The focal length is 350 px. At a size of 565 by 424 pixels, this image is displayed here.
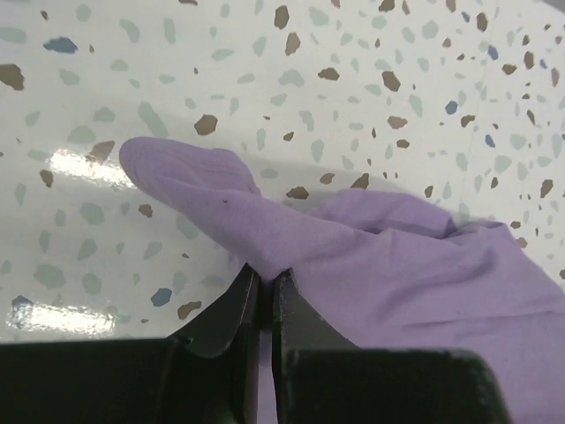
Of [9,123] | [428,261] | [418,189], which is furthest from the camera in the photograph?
[418,189]

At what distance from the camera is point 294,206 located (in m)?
0.29

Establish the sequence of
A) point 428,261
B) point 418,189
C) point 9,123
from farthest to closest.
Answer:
1. point 418,189
2. point 428,261
3. point 9,123

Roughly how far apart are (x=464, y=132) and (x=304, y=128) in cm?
17.0

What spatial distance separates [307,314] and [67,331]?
0.22 m

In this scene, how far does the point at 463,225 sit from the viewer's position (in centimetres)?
33.8

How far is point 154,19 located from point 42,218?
0.16 meters

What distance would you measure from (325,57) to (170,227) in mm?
191

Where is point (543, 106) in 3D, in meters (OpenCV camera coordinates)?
(0.278, -0.118, 0.371)

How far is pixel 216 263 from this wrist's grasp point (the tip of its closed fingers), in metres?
0.13

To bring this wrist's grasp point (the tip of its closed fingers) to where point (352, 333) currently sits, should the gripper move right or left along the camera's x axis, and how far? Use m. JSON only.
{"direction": "right", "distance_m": 0.058}

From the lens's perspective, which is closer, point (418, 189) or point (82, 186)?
point (82, 186)

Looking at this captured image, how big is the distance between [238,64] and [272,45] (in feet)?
0.11

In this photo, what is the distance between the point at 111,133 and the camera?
246mm

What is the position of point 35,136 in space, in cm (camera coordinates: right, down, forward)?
(-17.2, -5.3, 23.2)

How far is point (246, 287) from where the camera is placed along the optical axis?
0.11m

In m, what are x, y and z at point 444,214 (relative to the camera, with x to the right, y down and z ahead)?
(0.138, -0.001, 0.303)

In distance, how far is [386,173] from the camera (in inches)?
12.29

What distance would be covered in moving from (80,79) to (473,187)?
0.35m

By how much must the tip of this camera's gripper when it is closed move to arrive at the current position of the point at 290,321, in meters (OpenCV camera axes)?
(0.009, 0.002, -0.063)

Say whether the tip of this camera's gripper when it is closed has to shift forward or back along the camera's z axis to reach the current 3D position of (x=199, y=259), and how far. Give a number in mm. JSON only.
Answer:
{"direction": "forward", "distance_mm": 115}

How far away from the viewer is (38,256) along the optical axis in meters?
0.23

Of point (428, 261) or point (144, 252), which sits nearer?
point (144, 252)

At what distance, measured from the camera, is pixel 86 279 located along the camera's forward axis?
240 mm

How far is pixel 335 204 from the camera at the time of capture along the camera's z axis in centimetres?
27.1

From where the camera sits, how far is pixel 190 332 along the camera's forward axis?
0.08 metres

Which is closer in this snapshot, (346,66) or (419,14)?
(346,66)
